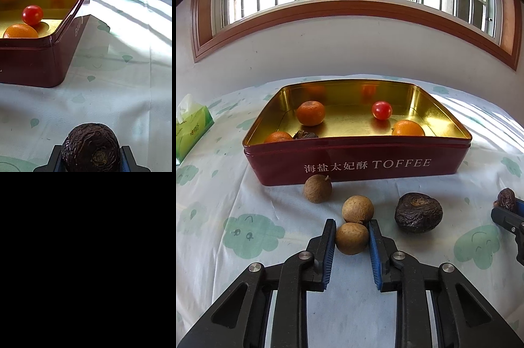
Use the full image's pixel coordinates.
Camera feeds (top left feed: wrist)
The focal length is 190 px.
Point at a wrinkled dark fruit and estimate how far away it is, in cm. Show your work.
Location: (89, 153)
Edge pixels: (62, 153), (119, 153)
Size in pixels = 119 - 62 = 57 px
Actual size ~ 3.4 cm
Distance = focal length * actual size / size in pixels = 190 * 3.4 / 57 = 11.3 cm
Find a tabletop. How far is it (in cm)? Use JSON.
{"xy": [154, 95], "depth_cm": 16.4}
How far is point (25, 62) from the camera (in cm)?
15.1
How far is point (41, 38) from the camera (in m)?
0.13
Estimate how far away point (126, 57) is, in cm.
20.0
